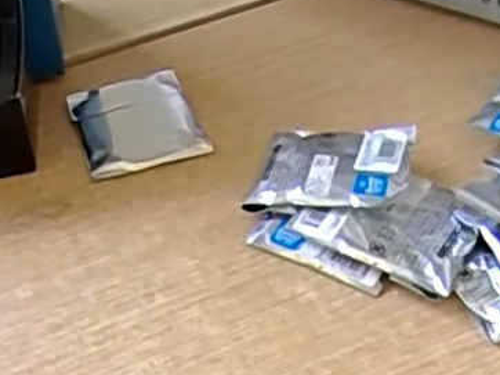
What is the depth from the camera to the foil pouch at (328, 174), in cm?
40.9
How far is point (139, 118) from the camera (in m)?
0.460
